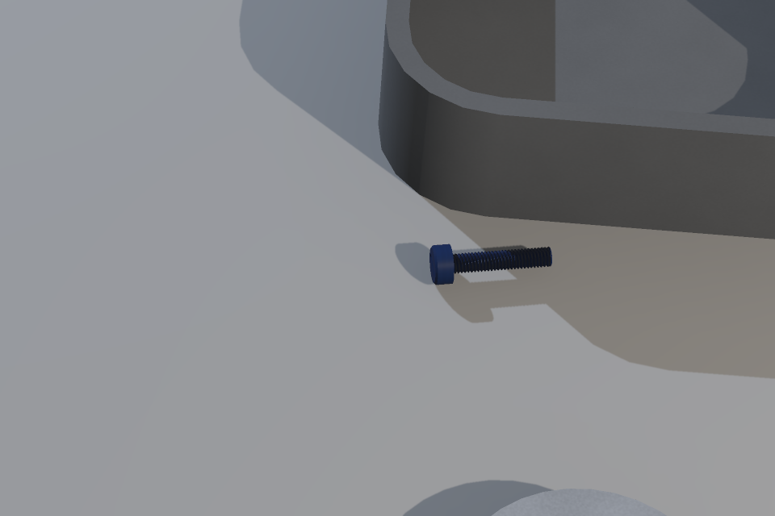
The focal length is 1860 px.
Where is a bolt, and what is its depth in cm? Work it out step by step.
Position in the image: (483, 261)
Opposite edges: (429, 264), (550, 264)
Apparent size = 550 - 429 = 121 px
Physical size ≈ 3.6 cm
Distance from the camera = focal length * physical size / apparent size = 1860 * 3.6 / 121 = 55.3 cm
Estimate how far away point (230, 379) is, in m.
0.507
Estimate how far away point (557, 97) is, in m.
0.577
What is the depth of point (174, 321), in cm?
51.8
